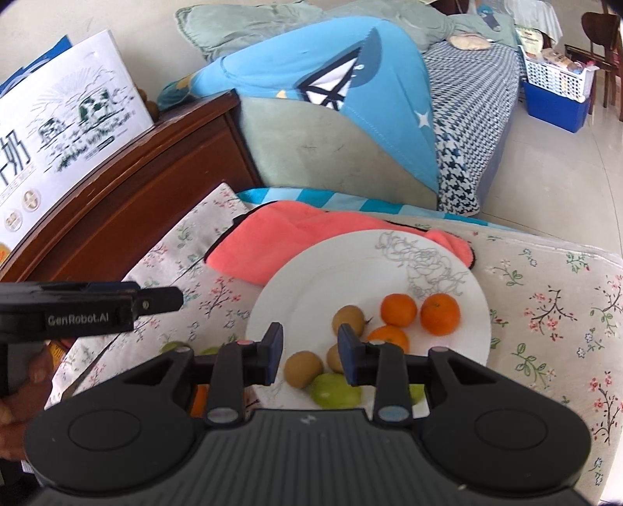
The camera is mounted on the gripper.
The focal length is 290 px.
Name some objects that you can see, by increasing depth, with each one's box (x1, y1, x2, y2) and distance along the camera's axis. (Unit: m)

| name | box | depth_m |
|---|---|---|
| green fruit | [310, 373, 361, 409] | 0.185 |
| orange fruit | [368, 325, 410, 354] | 0.195 |
| orange fruit | [420, 293, 461, 336] | 0.196 |
| brown round fruit | [326, 344, 344, 374] | 0.202 |
| brown round fruit | [284, 351, 324, 389] | 0.202 |
| orange fruit | [380, 293, 417, 327] | 0.209 |
| brown round fruit | [332, 305, 366, 337] | 0.221 |
| blue blanket | [158, 17, 438, 193] | 0.257 |
| white plate | [246, 230, 491, 409] | 0.276 |
| pink cloth | [204, 201, 475, 286] | 0.331 |
| houndstooth bed sheet | [424, 42, 520, 216] | 0.519 |
| green pillow | [175, 1, 324, 62] | 0.533 |

